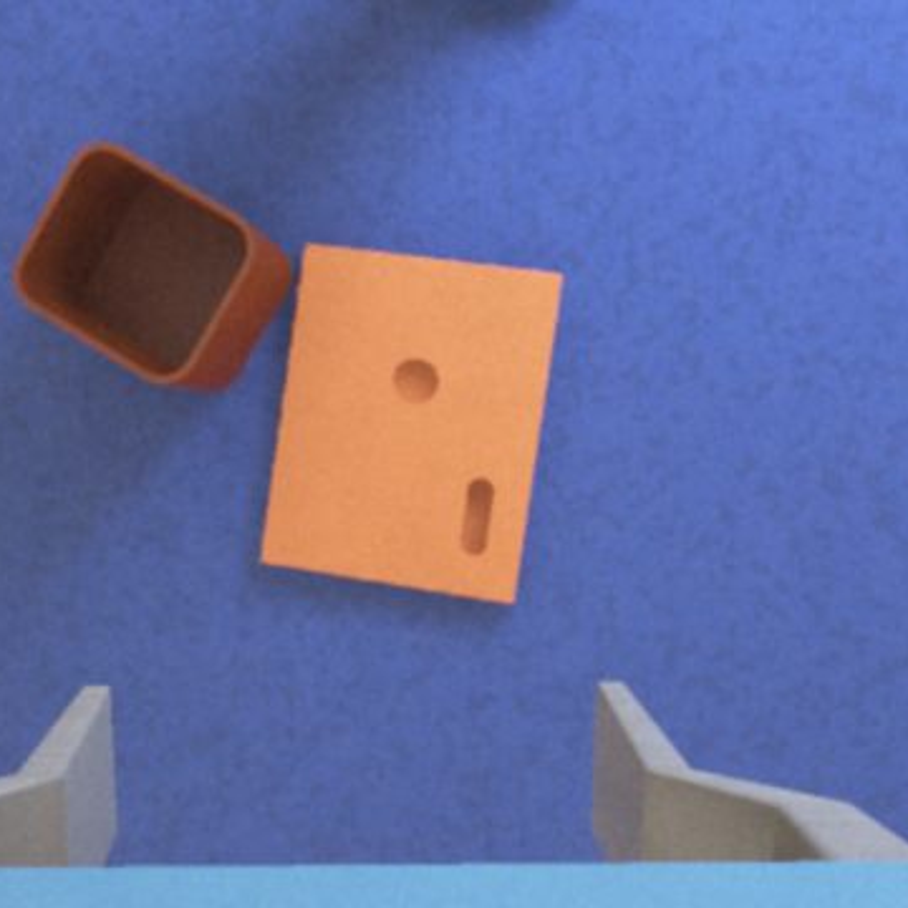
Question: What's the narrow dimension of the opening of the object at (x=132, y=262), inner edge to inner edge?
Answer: 5.9 cm

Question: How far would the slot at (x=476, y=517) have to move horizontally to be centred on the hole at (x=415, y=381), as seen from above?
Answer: 5.7 cm

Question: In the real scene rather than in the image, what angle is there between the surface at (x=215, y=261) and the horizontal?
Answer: 0 deg

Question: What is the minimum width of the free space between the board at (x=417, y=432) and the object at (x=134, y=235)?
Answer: 0.5 cm

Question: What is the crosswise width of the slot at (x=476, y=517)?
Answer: 1.0 cm

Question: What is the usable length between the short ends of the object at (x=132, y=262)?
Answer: 7.0 cm

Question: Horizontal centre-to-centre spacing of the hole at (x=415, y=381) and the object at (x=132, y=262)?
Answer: 10.1 cm

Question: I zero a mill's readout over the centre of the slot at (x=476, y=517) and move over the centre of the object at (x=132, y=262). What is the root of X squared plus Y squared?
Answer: 14.8 cm

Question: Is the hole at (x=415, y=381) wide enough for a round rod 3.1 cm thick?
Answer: no

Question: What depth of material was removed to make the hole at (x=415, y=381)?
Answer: 0.6 cm

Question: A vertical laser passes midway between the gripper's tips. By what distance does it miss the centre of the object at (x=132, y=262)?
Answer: 15.5 cm

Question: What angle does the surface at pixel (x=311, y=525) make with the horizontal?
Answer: 0 deg

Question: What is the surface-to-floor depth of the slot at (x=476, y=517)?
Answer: 0.8 cm

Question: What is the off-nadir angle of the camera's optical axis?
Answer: 3 deg

